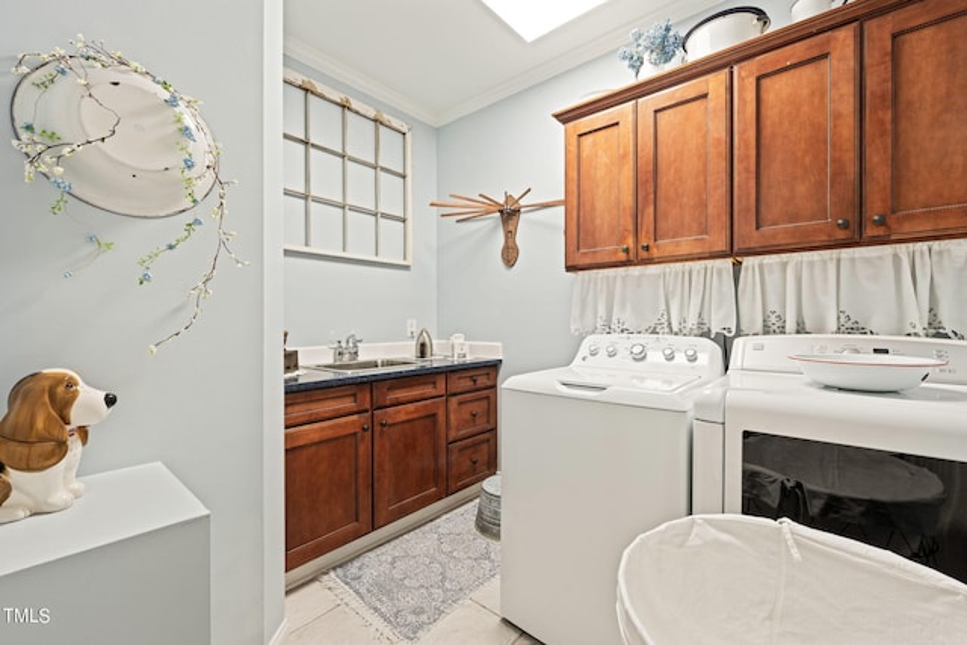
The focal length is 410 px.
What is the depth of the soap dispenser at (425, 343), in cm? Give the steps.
Endpoints: (424, 328), (424, 359)
Actual size ≈ 22.8 cm
Size in pixels = 359 − 328 = 31 px
Depth = focal length × actual size / size in pixels = 410 × 22.8 / 31 = 301.5 cm
